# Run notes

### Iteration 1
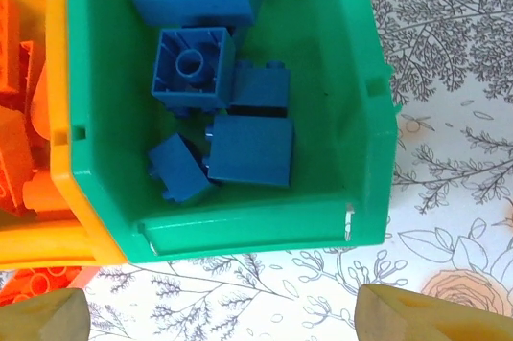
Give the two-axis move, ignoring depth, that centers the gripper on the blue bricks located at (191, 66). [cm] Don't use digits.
one centimetre to the left and four centimetres up
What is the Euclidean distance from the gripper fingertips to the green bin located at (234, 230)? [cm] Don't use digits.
seven centimetres

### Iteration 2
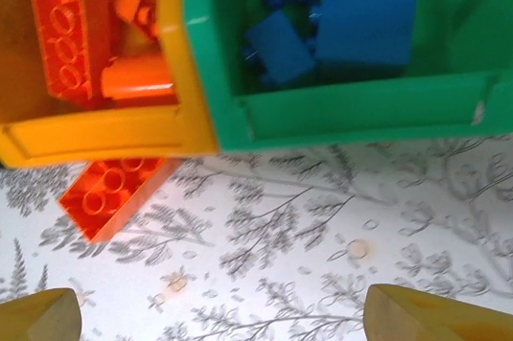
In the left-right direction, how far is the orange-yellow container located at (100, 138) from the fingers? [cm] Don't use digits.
six centimetres to the left
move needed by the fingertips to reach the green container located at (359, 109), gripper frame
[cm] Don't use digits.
six centimetres to the right, three centimetres up and seven centimetres forward
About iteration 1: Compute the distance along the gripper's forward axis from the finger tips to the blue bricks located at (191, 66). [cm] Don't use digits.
eleven centimetres
